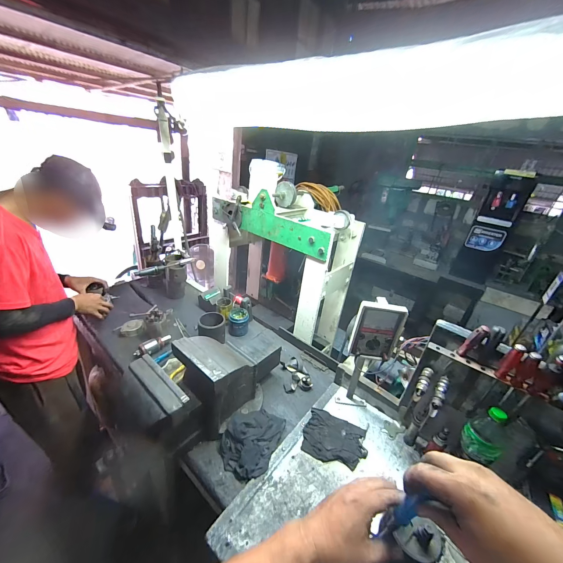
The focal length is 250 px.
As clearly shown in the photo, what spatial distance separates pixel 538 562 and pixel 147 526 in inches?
56.74

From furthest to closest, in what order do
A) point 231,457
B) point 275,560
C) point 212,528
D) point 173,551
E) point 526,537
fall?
point 173,551, point 231,457, point 212,528, point 275,560, point 526,537

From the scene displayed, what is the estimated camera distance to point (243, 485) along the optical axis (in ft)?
2.193

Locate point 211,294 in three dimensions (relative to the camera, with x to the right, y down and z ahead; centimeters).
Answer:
(-37.5, 6.8, 135.2)

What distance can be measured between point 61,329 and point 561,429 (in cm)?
156.4

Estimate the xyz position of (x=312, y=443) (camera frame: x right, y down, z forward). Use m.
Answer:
(0.093, 0.484, 0.758)

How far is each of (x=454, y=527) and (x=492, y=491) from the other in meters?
0.060

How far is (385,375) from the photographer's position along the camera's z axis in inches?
64.50

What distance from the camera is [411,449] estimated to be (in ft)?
2.568

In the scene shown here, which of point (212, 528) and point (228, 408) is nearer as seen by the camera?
point (212, 528)

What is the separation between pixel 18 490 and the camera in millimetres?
1239

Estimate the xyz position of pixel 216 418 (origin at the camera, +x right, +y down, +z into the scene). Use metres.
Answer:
(-0.183, 0.385, 0.715)

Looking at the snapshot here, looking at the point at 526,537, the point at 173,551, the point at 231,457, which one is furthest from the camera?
the point at 173,551

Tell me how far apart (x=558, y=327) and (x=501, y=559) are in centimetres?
144.2

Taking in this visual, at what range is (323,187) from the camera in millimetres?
1343

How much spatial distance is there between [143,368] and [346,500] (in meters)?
0.524

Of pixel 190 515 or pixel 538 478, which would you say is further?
pixel 190 515

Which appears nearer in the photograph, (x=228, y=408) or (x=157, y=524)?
(x=228, y=408)

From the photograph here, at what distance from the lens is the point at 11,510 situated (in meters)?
1.195

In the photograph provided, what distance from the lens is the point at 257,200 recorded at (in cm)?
122.1

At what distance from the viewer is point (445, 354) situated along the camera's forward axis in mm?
655

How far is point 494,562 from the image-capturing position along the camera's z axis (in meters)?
0.237

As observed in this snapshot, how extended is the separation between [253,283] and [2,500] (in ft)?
5.495
